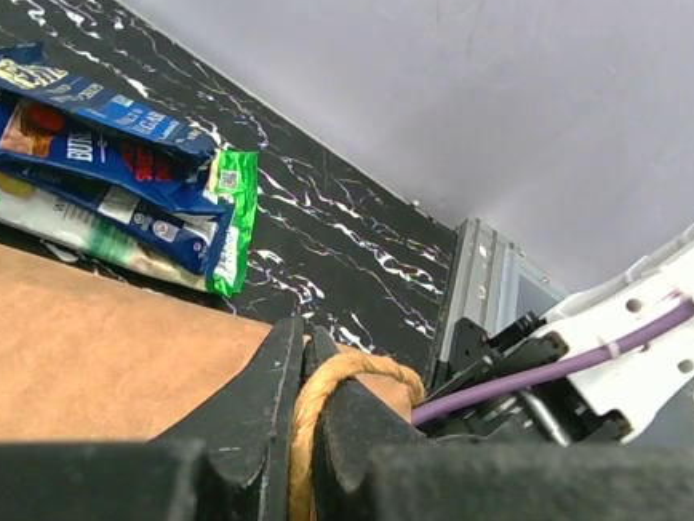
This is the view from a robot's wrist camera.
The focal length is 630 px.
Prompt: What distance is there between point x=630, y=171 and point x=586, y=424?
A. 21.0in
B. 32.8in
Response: A.

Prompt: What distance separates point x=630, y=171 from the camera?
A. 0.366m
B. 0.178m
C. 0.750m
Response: C.

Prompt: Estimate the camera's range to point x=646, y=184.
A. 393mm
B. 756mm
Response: B.

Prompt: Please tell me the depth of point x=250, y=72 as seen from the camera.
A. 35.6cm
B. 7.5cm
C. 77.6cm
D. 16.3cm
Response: C.

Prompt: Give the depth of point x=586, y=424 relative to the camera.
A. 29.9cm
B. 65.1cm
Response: A.

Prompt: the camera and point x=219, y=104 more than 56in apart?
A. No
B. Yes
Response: A.

